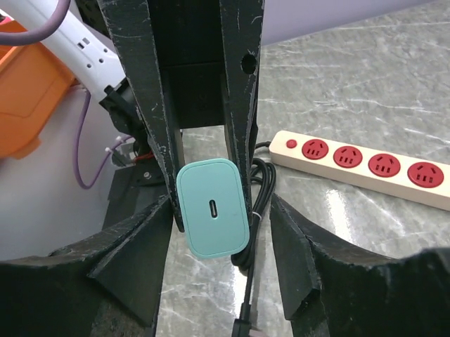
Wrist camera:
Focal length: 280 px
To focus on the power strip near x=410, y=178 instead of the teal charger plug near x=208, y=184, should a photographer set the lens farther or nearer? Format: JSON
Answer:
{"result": "farther"}
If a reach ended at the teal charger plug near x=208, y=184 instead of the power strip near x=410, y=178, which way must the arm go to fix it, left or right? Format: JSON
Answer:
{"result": "right"}
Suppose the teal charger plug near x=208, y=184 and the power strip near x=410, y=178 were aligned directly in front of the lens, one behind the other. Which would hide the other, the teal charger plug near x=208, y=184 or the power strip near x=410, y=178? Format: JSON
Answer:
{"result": "the teal charger plug"}
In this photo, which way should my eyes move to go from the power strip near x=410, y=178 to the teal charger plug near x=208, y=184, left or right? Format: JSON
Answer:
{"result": "left"}
